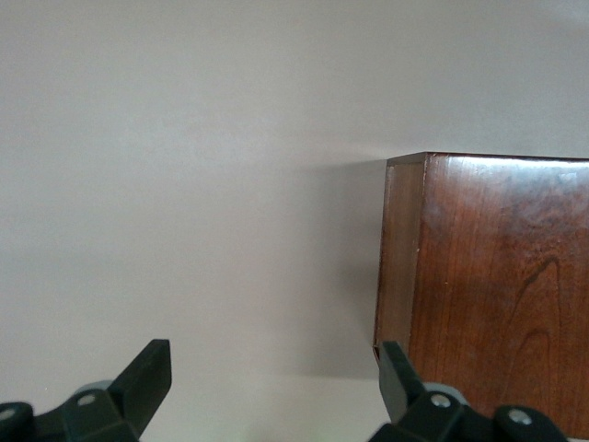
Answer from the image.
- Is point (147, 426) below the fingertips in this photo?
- Yes.
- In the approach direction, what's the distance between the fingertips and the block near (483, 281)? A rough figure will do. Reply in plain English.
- Ignoring sideways offset, the block near (483, 281) is ahead of the fingertips along the tool axis by 0.25 metres.
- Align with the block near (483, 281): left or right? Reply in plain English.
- The side of the gripper that the block near (483, 281) is on is the right.
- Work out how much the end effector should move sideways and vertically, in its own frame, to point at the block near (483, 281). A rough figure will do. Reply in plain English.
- The in-plane displacement from the gripper axis to the block near (483, 281) amounts to 0.23 metres to the right and 0.03 metres down.
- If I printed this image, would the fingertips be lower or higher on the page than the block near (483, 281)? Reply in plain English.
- In the image, the fingertips appear lower than the block near (483, 281).
